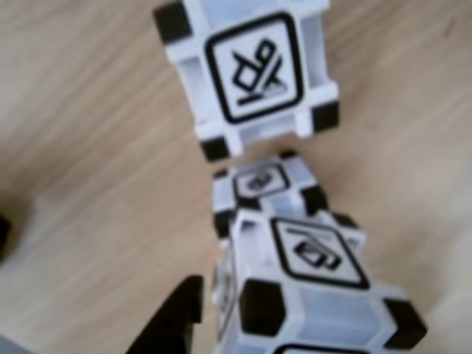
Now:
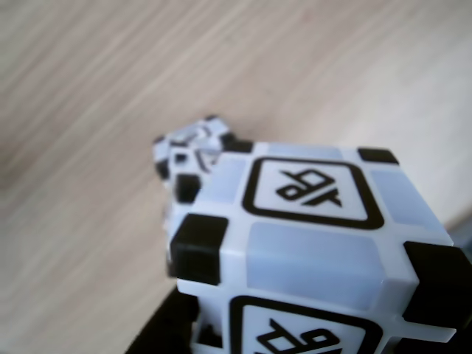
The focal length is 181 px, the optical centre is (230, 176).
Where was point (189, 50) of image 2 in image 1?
[102, 29]
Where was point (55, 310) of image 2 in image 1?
out of view
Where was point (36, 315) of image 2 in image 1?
out of view
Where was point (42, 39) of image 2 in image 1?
out of view
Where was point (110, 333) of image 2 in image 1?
out of view
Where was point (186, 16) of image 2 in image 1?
out of view
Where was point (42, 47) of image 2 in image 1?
out of view
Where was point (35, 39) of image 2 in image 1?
out of view
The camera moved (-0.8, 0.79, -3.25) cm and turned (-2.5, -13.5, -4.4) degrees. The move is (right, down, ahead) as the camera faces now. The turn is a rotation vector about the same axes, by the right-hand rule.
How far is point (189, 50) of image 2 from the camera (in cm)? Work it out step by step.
Same point in image 1: (102, 29)
Lens distortion: small
Corrected for the turn = (102, 29) rotated by (2.5, 13.5, 4.4) degrees = (165, 27)
Parallax in x = 165 - 189 = -24 px
Pixels from centre = 165 - 230 = -65 px
Depth = (focal length * move right - pixels from centre * move ahead) / parallax = (181 * (-0.8) - (-65) * (-3.25)) / (-24) = (-144.8 - 211.25) / (-24) = -356.05 / (-24) = 14.8 cm
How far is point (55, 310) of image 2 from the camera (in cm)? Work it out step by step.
Same point in image 1: out of view, so can't triangulate
Depth by eye ~ 23.0 cm
